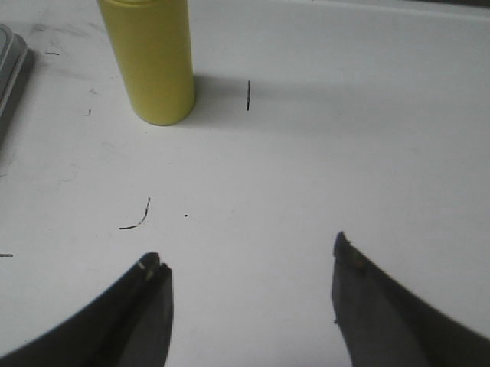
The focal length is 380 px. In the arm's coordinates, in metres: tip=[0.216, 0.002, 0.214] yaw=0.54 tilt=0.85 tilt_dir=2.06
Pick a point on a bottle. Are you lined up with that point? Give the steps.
Bottle: at (147, 30)
Spot straight below the gripper: (239, 337)
Gap right in the picture ≈ -0.064 m
Gap up in the picture ≈ 0.187 m
Picture right, in the arm's axes = (cos(yaw), sin(yaw)) = (cos(0.54), sin(0.54)) = (0.858, 0.514)
Picture up, in the arm's axes = (-sin(yaw), cos(yaw)) = (-0.514, 0.858)
Move = gap right × picture right + gap up × picture up = -0.064 × (0.858, 0.514) + 0.187 × (-0.514, 0.858) = (-0.151, 0.128) m
Goal = tip + move = (0.216, 0.002) + (-0.151, 0.128) = (0.065, 0.130) m
Distance to move = √((-0.151)² + 0.128²) = 0.198 m
Lined up (within 0.02 m)? 0.198 ≥ 0.02, so no
